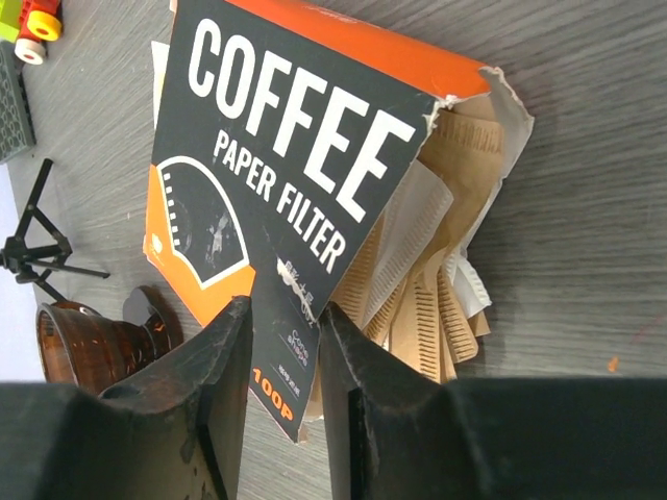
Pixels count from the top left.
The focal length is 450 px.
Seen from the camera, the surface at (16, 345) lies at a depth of 0.734 meters.
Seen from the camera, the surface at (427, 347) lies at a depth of 0.151 meters.
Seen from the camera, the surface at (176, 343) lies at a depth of 0.346 meters.
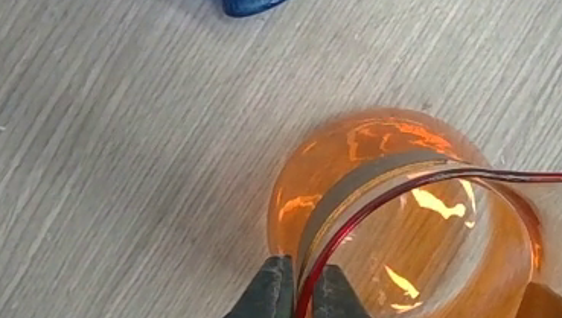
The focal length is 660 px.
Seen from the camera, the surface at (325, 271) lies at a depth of 0.131 meters.
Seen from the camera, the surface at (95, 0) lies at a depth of 0.244 meters.
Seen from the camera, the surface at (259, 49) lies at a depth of 0.253 meters.
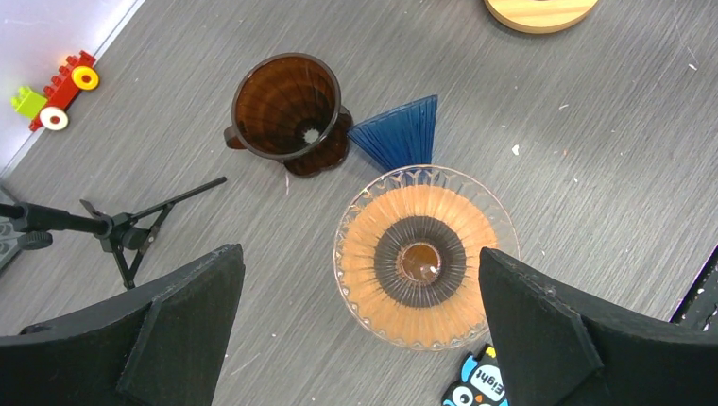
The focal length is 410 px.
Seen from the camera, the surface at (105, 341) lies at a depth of 0.072 meters.
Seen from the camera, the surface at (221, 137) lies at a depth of 0.480 meters.
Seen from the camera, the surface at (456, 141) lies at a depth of 0.421 meters.
